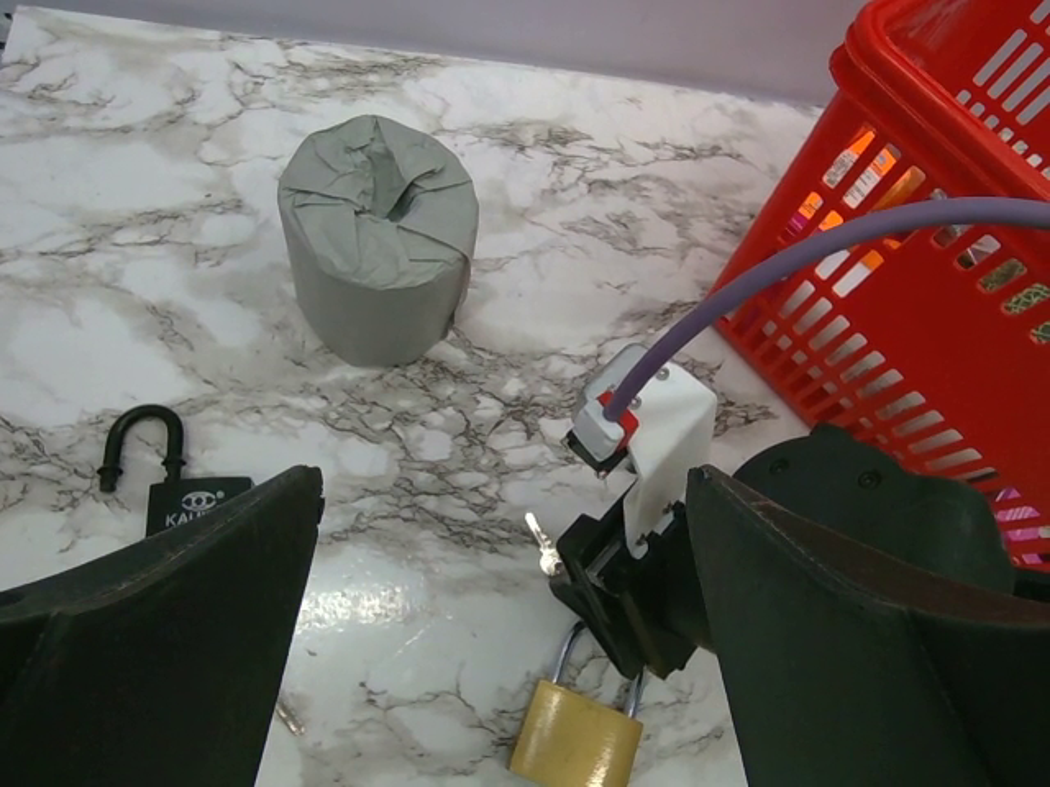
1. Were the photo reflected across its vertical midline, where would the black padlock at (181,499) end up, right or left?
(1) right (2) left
1
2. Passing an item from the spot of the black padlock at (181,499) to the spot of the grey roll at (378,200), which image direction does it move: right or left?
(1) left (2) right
2
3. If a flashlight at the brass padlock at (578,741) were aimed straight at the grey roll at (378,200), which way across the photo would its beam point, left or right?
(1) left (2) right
1
